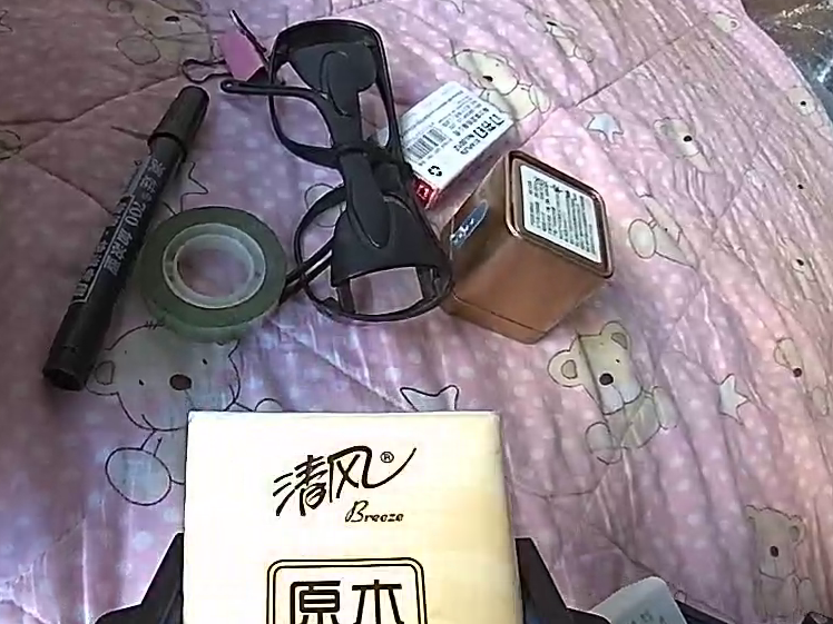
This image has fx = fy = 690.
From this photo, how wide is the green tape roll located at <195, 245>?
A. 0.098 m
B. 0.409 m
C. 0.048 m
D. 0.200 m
C. 0.048 m
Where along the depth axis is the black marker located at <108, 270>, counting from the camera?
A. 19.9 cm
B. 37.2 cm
A. 19.9 cm
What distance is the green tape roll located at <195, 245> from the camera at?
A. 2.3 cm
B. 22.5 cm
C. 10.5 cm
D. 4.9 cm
B. 22.5 cm
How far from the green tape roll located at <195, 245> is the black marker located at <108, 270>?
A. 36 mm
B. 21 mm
A. 36 mm
